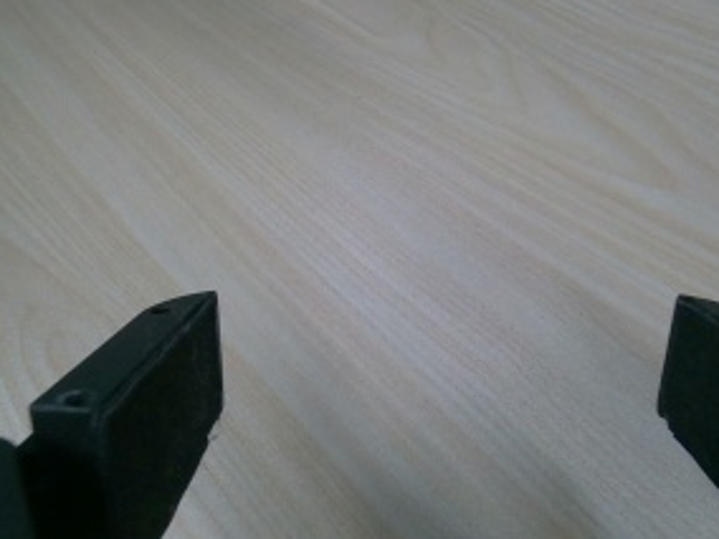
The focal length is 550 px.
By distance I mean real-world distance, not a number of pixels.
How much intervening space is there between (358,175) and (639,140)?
94 mm

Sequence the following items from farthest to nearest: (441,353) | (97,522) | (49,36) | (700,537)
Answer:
1. (49,36)
2. (441,353)
3. (700,537)
4. (97,522)

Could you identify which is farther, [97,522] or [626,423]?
[626,423]

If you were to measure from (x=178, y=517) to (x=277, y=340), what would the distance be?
0.049 metres

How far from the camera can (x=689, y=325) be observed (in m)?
0.085

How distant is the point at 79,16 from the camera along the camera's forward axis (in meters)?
0.256

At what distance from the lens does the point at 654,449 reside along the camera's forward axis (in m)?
0.125

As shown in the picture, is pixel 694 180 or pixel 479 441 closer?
pixel 479 441

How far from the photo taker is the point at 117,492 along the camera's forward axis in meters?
0.064

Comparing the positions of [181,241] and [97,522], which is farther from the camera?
[181,241]

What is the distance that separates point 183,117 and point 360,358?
12.1 centimetres

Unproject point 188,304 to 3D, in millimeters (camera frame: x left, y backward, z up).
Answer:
(27, -89, -6)

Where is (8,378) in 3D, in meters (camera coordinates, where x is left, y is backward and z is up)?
(0.097, -0.156, -0.030)

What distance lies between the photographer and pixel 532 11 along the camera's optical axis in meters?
0.224

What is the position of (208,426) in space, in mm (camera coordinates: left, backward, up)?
(25, -93, -26)

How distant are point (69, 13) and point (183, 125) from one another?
0.352 ft

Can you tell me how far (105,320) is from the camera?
0.162 metres

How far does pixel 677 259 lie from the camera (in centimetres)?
15.3

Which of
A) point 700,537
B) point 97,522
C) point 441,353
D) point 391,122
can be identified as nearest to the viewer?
point 97,522

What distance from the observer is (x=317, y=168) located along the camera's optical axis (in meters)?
0.187

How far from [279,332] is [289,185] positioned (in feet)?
0.178

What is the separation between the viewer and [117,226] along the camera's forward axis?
18.2cm

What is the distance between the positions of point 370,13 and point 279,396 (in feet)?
0.555
